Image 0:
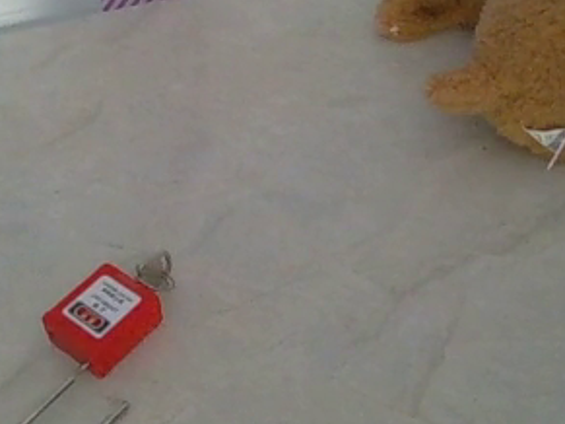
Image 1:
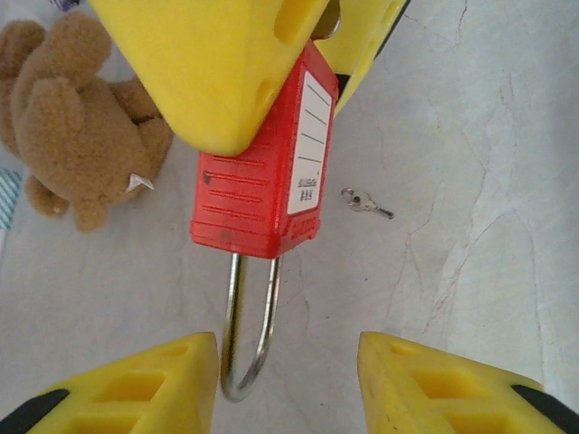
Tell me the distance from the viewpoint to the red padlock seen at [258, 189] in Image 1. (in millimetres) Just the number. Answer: 70
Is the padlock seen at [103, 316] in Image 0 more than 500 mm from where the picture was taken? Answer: No
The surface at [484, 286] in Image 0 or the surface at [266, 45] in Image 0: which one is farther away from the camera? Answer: surface at [266, 45] in Image 0
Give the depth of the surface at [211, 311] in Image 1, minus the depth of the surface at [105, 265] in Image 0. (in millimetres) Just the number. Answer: -83
